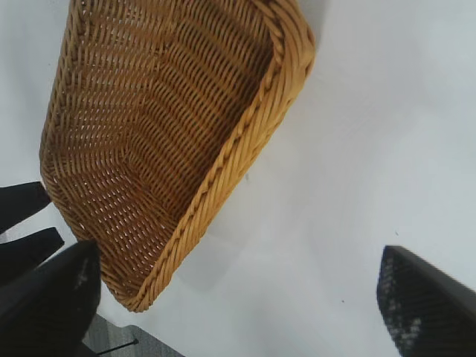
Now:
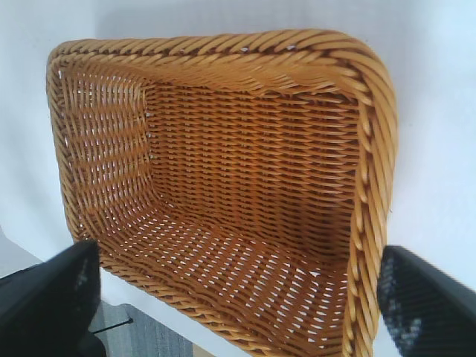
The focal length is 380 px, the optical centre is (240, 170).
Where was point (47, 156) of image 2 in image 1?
hidden
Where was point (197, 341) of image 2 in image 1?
out of view
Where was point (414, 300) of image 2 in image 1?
on the gripper
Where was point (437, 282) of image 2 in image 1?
on the gripper
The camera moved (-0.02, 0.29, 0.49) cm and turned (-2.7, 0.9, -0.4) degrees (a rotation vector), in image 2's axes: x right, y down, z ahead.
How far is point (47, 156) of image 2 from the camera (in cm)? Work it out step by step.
Match in image 1: hidden, so can't triangulate
Estimated depth ≈ 50.9 cm
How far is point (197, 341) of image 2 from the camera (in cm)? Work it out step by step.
Match in image 1: out of view, so can't triangulate
Estimated depth ≈ 40.9 cm
